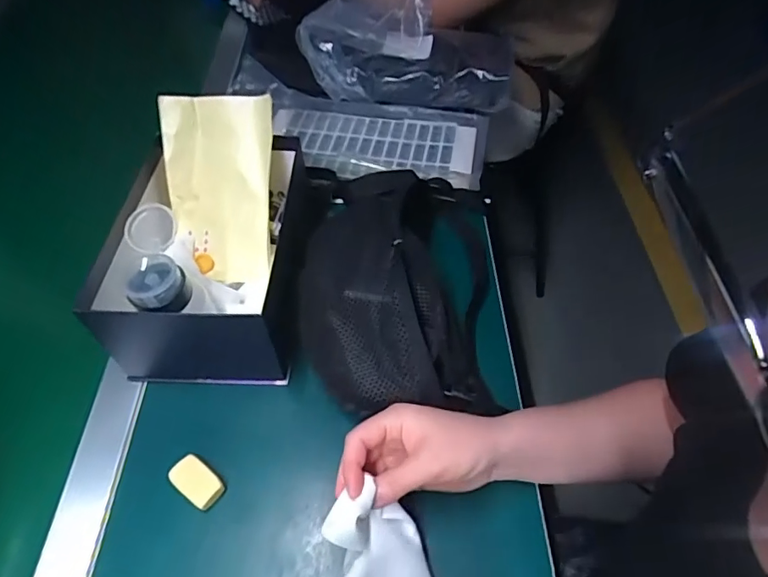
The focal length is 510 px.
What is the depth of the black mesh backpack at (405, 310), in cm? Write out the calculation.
Edge pixels: (377, 172), (377, 412)
Actual size: about 23.6 cm
Apparent size = 412 - 172 = 240 px
Distance = focal length * actual size / apparent size = 510 * 23.6 / 240 = 50.1 cm
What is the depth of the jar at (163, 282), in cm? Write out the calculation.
Edge pixels: (126, 288), (191, 288)
Actual size: about 5.2 cm
Apparent size = 191 - 126 = 65 px
Distance = focal length * actual size / apparent size = 510 * 5.2 / 65 = 40.8 cm
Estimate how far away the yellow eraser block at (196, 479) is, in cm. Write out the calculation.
Edge pixels: (176, 462), (216, 501)
Actual size: about 4.5 cm
Apparent size = sqrt((216 - 176)^2 + (501 - 462)^2) = 56 px
Distance = focal length * actual size / apparent size = 510 * 4.5 / 56 = 41.0 cm
